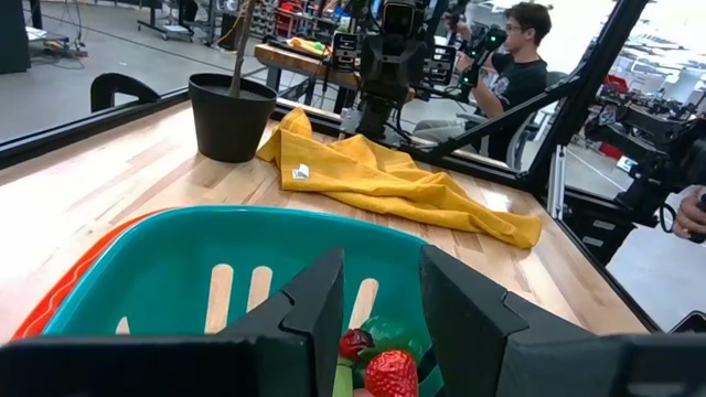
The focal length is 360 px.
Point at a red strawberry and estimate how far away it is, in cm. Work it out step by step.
Pixel: (391, 373)
Endpoints: (365, 373), (416, 373)
Span in the image = 416 - 365 = 51 px
Physical span ~ 3.0 cm
Distance from the camera = focal length * physical span / span in the image = 360 * 3.0 / 51 = 21.2 cm
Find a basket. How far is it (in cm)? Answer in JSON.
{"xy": [192, 268], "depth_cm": 23.1}
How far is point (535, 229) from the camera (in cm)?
53.9
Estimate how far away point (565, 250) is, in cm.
55.0
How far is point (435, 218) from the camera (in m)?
0.501
